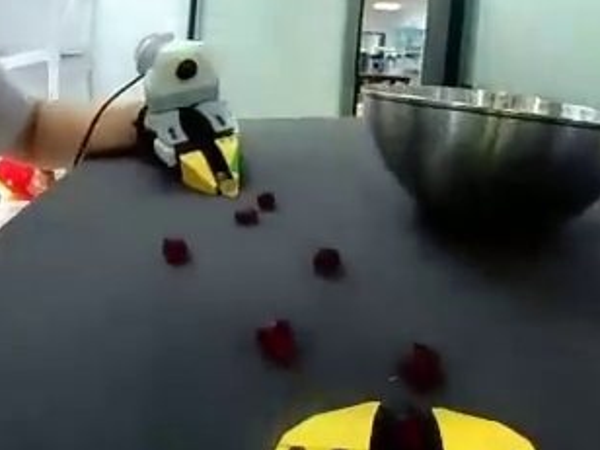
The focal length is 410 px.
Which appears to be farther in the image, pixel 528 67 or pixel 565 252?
pixel 528 67

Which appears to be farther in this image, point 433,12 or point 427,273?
point 433,12

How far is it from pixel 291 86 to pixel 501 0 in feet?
4.04

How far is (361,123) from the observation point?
2.401 ft

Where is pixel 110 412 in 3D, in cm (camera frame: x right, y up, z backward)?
(-6.8, -6.1, -11.8)

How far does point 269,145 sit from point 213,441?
1.455 feet

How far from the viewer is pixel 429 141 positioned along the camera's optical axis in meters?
0.21

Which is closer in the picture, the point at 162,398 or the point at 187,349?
the point at 162,398

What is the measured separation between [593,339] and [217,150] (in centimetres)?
33.2

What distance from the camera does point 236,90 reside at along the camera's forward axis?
1.82m

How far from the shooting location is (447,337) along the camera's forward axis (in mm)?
153

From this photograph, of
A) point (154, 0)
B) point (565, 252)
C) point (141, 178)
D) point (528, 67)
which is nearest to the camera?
point (565, 252)

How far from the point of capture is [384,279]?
20.2 cm

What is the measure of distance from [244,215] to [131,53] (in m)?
1.89

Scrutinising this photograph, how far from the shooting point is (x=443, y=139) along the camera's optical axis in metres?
0.20

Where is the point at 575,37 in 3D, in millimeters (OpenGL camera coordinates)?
(429, 311, -507)

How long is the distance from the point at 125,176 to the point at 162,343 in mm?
283

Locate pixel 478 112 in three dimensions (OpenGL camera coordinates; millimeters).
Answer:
(83, 55, -178)

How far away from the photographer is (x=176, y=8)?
169.7cm

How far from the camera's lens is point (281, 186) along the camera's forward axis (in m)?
0.35

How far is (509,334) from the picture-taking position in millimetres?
151

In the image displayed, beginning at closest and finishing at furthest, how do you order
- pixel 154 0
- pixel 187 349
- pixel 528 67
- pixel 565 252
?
pixel 187 349 → pixel 565 252 → pixel 528 67 → pixel 154 0

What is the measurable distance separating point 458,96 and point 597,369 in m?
0.26
